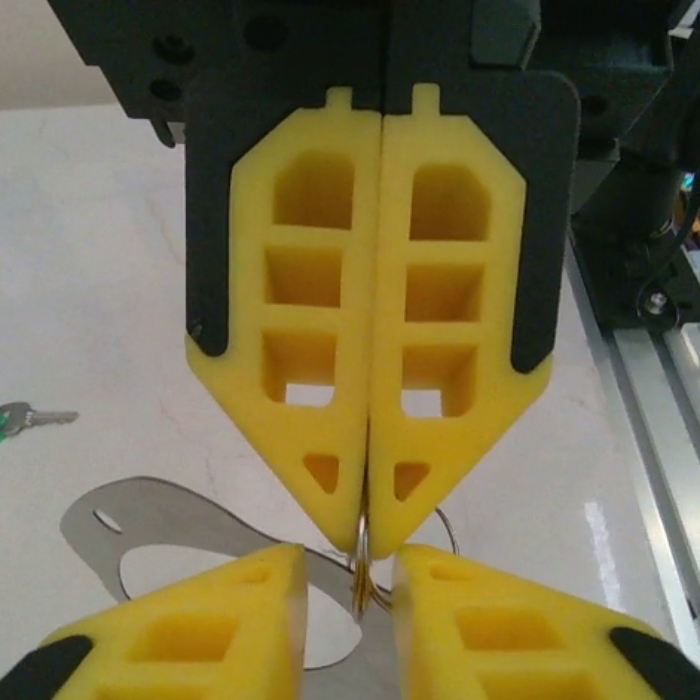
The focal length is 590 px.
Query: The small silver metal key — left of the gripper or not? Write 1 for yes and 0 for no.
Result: 1
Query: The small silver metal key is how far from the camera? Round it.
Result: Approximately 14 inches
